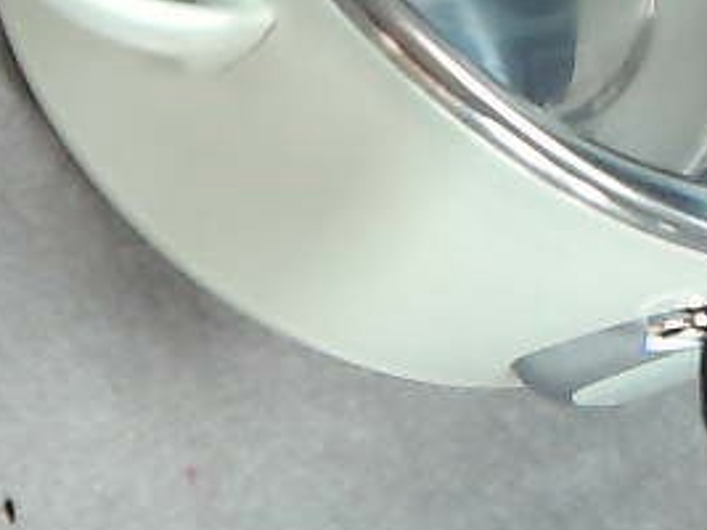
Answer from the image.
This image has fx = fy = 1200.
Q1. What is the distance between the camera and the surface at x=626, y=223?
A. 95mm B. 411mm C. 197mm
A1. C.

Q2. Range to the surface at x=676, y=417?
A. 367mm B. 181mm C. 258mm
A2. A.

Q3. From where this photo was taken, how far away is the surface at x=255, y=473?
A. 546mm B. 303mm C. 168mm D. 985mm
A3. B.

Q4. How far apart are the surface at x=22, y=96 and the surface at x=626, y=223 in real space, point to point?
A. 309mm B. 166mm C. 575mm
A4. B.

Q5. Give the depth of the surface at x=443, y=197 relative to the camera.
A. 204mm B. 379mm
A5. A.

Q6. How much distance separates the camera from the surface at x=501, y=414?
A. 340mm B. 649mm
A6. A.

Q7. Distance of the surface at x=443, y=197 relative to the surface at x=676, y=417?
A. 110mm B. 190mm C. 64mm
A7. B.

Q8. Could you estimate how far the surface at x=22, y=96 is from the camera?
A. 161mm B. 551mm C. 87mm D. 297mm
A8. D.

